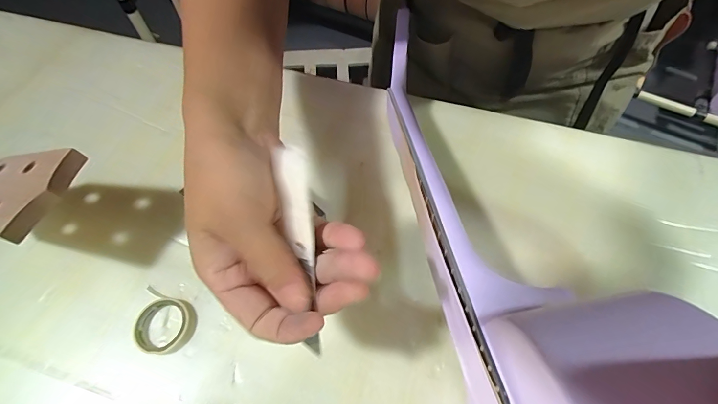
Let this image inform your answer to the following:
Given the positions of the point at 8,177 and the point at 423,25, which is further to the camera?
the point at 423,25

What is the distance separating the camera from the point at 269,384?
0.783ft

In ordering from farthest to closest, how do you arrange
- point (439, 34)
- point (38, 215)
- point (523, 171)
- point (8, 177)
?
point (439, 34) > point (523, 171) > point (8, 177) > point (38, 215)

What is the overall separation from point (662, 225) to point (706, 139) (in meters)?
1.46

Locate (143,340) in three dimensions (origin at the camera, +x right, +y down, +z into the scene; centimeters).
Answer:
(-15.1, 9.7, 24.9)

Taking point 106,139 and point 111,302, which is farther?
point 106,139

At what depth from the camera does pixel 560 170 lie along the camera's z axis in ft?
1.04

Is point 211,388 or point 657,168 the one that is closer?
point 211,388

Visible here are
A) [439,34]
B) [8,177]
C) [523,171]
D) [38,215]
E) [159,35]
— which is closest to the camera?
[38,215]

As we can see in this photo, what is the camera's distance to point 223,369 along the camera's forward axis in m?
0.24

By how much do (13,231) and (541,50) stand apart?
0.44 m

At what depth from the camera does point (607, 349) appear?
11.9 cm

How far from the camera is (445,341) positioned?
0.25m

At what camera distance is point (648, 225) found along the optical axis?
0.30 meters

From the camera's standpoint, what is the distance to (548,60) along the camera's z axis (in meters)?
0.37

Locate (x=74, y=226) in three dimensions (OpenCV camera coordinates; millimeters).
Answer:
(-236, 20, 295)

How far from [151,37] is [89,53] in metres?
0.58

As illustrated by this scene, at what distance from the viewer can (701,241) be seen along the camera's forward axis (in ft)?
0.94

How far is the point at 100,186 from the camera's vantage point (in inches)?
12.42

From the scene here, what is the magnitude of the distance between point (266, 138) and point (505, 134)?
235 mm

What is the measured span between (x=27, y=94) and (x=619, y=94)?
2.254 ft

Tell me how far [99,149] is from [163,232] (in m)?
0.11

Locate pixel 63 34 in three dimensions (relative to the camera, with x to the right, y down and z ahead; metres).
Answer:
(-0.339, -0.192, 0.409)
